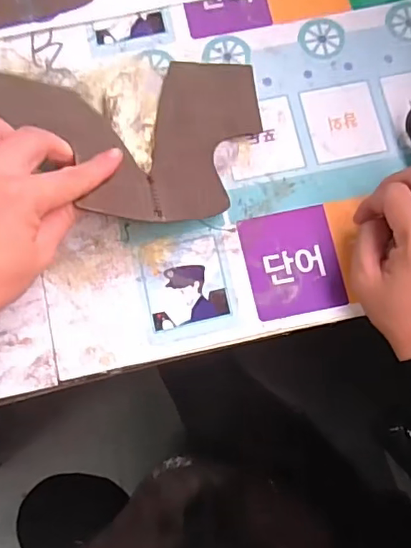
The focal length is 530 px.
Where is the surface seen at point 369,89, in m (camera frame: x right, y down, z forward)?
(0.142, -0.151, 0.464)

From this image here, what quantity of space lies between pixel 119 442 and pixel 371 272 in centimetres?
84.2

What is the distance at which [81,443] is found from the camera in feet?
3.539

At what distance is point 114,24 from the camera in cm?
50.9

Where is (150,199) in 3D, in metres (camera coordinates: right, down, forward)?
(-0.037, -0.050, 0.414)

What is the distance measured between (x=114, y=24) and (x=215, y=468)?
1.510ft

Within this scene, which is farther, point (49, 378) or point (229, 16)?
point (229, 16)

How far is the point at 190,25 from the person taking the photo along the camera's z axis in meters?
0.501

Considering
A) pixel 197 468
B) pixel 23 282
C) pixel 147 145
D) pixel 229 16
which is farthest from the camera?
pixel 197 468

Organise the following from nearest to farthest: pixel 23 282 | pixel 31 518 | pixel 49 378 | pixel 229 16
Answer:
pixel 23 282 → pixel 49 378 → pixel 229 16 → pixel 31 518

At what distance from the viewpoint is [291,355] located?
72.4 cm

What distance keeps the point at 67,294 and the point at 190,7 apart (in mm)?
274

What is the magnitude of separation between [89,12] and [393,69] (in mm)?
263

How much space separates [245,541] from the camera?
46.8 cm

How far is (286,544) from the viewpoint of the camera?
45.6cm

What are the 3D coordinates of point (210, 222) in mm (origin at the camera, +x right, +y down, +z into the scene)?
(7, -36, 431)

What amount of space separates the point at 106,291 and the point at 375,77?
288 millimetres

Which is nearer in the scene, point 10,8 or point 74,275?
point 74,275

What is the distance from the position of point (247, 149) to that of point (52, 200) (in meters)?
0.166

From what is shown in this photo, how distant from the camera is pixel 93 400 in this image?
1.072 metres

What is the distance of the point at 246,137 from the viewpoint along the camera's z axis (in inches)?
17.87

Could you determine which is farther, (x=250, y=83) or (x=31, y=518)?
(x=31, y=518)

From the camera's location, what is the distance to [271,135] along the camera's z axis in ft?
1.495
